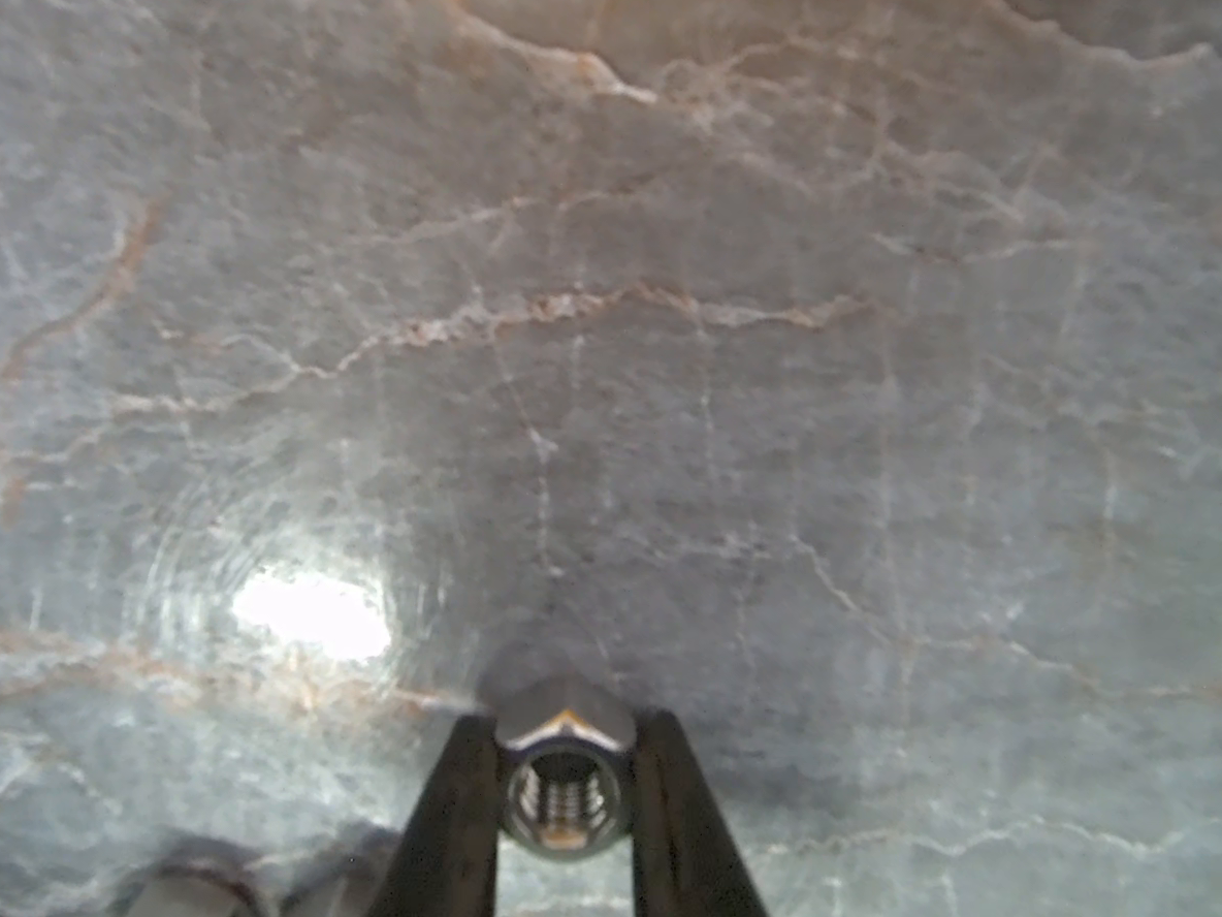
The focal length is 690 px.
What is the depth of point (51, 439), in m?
0.088
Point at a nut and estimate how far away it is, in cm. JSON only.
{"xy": [567, 729], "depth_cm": 8.9}
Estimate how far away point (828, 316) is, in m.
0.083
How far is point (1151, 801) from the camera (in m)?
0.095
